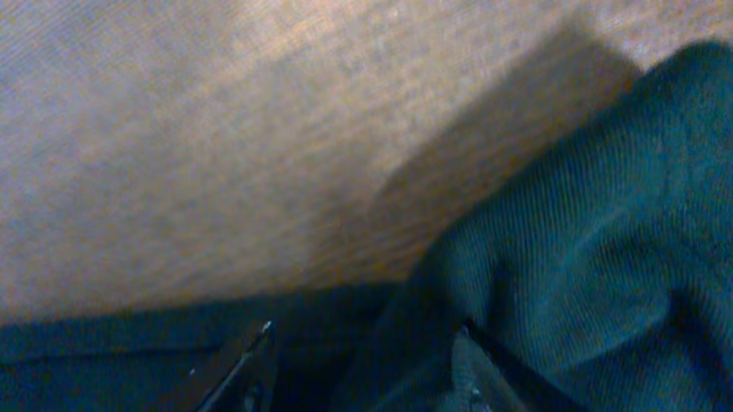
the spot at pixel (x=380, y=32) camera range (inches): 4.0
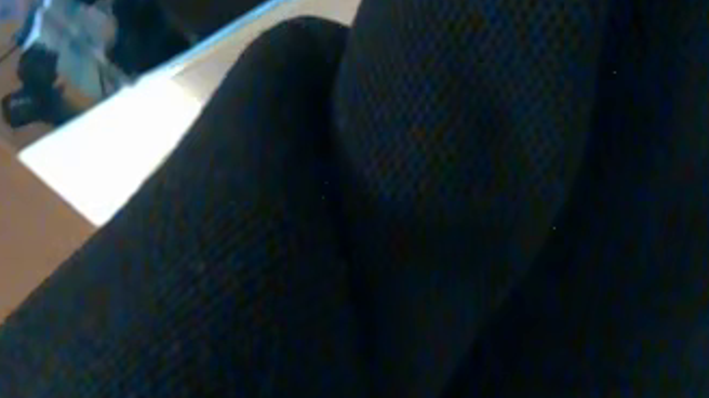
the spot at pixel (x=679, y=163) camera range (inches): 3.2
